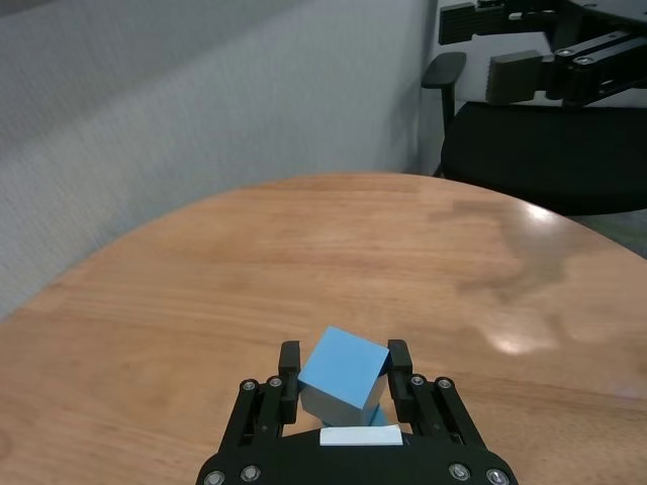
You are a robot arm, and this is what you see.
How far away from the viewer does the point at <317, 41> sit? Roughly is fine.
approximately 70 centimetres
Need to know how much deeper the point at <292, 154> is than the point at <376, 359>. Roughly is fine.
approximately 56 centimetres
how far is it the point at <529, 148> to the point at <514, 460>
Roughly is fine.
approximately 97 centimetres
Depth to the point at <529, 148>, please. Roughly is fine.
approximately 101 centimetres
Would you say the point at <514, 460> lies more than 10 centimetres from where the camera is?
yep
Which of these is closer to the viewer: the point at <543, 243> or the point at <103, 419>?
the point at <103, 419>
